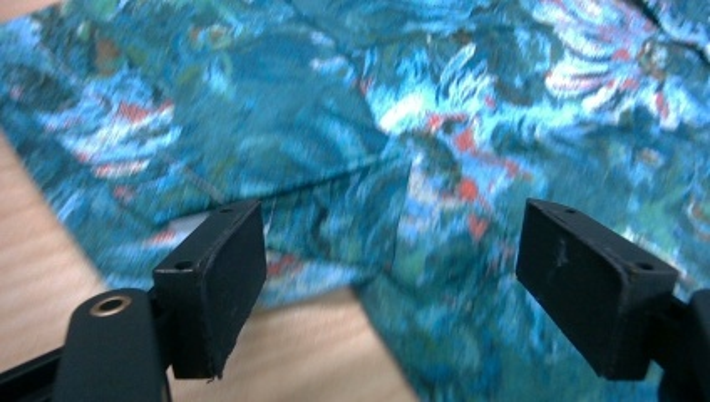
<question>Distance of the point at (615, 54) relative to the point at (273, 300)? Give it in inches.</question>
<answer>7.3</answer>
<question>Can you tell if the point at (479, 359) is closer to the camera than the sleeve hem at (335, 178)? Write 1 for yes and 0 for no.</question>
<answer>1</answer>
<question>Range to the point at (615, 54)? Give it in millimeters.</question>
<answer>167</answer>
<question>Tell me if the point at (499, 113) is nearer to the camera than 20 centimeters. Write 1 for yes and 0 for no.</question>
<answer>1</answer>
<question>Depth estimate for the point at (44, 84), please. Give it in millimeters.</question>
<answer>133</answer>
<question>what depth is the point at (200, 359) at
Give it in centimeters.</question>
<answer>6.5</answer>
